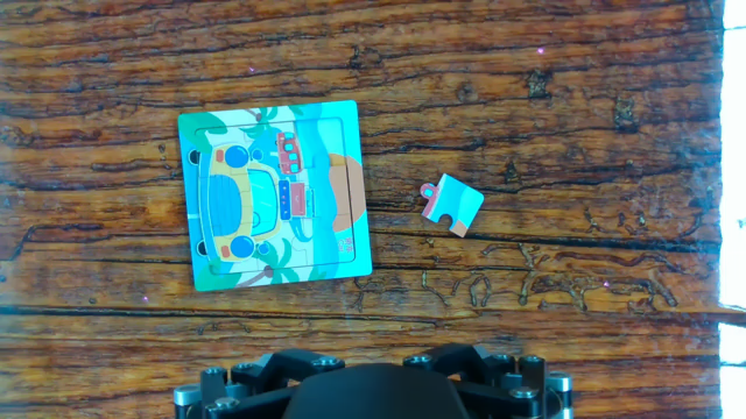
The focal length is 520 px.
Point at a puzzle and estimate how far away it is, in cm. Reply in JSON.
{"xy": [455, 199], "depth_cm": 44.4}
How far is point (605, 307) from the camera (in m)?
0.449
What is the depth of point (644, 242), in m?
0.449
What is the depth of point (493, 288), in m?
0.447
